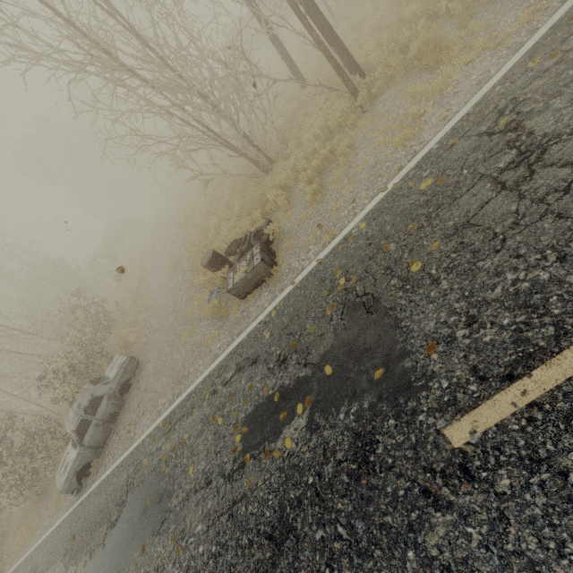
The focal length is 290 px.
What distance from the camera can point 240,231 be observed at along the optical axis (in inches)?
359

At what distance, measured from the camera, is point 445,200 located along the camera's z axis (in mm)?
4035

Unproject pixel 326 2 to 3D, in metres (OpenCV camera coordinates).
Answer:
(1.53, -10.92, 11.01)

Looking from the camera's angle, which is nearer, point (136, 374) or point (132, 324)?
point (136, 374)

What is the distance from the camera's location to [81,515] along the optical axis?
7.85 metres

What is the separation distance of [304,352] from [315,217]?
3.39 meters

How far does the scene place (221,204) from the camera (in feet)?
36.5

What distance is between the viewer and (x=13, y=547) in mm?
10859

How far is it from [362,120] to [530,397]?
21.7ft

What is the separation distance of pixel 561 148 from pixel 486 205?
888 mm

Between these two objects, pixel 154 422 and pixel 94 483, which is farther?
pixel 94 483

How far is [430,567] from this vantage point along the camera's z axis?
242cm

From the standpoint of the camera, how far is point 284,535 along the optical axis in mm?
3438

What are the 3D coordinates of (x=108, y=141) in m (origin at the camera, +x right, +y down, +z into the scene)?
(-16.52, -13.44, 26.62)

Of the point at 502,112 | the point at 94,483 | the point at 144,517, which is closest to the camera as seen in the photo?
the point at 502,112

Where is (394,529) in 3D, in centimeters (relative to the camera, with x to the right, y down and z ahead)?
(102, 230, 271)

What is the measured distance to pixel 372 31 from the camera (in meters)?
8.65

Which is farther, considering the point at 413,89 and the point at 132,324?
the point at 132,324

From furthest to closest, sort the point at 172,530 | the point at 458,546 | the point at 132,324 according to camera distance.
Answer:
the point at 132,324 → the point at 172,530 → the point at 458,546

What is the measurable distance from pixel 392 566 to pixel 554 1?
7963mm

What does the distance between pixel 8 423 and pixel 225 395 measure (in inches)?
466

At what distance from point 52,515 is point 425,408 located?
44.7 ft
